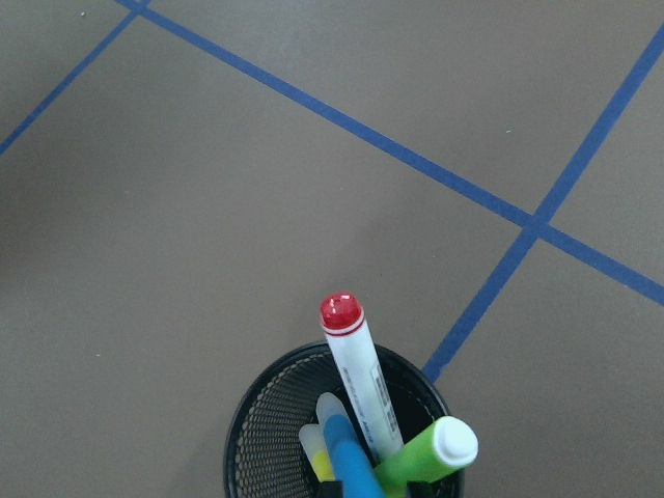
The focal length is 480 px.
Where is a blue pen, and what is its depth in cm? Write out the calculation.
Location: (351, 466)
Opposite edges: (330, 456), (359, 443)
Apparent size = sqrt((359 - 330)^2 + (456 - 443)^2) = 32 px
Real size: about 1.3 cm
Distance = focal length * real size / apparent size = 480 * 1.3 / 32 = 19.5 cm
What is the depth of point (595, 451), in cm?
24.2
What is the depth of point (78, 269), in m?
0.353
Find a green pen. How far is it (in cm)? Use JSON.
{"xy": [443, 448], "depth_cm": 14.9}
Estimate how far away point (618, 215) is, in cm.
28.1
